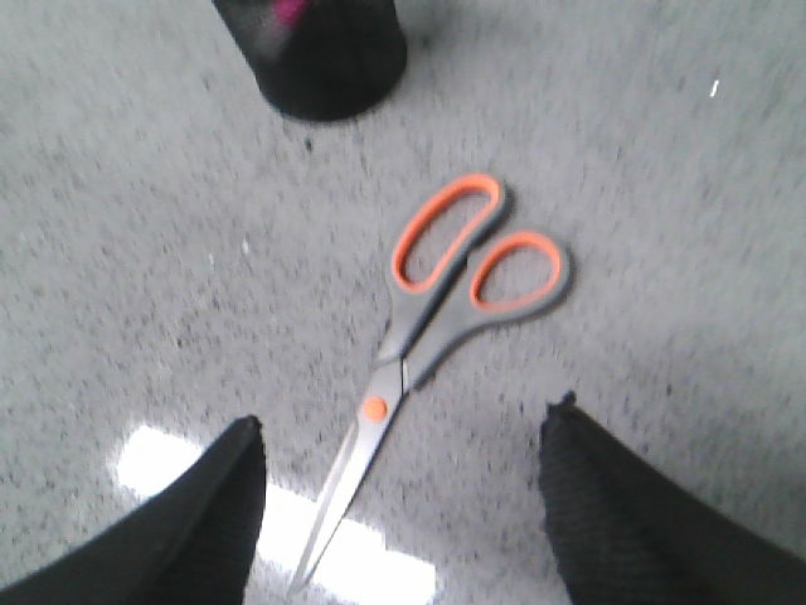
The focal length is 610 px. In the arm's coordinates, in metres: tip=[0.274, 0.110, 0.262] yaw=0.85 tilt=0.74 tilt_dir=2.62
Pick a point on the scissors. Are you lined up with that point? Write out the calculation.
Scissors: pixel (437, 309)
Going straight down, the gripper lands at: (475, 490)
Error right in the image ≈ -0.011 m
Error up in the image ≈ 0.074 m
Image right, in the arm's axes = (cos(yaw), sin(yaw)) = (cos(0.85), sin(0.85)) = (0.660, 0.751)
Image up, in the arm's axes = (-sin(yaw), cos(yaw)) = (-0.751, 0.660)
Move = error right * image right + error up * image up = -0.011 * (0.660, 0.751) + 0.074 * (-0.751, 0.660) = (-0.063, 0.041) m
Goal = tip + move = (0.274, 0.110) + (-0.063, 0.041) = (0.211, 0.151) m
Distance to move = sqrt((-0.063)^2 + 0.041^2) = 0.075 m
Lined up (within 0.02 m)? 0.075 >= 0.02, so no
